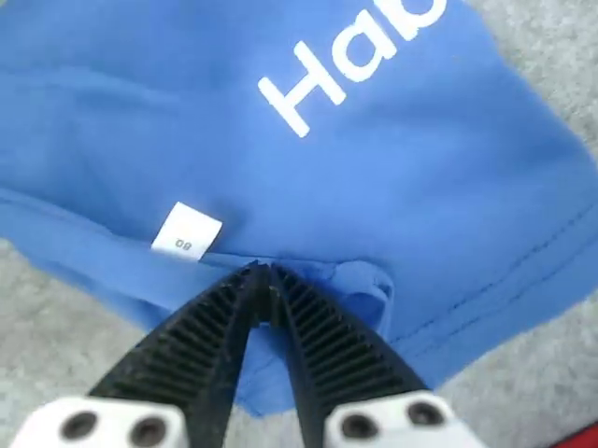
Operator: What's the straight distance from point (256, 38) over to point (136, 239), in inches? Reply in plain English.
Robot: The 3D distance between point (256, 38) and point (136, 239) comes to 3.2 inches.
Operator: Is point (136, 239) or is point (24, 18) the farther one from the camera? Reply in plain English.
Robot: Comparing how far point (136, 239) and point (24, 18) are from the camera, the farther is point (136, 239).
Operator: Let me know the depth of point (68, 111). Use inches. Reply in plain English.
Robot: Measured from the camera, point (68, 111) is 5.4 inches away.
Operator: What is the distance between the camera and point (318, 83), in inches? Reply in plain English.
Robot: Measured from the camera, point (318, 83) is 5.2 inches away.
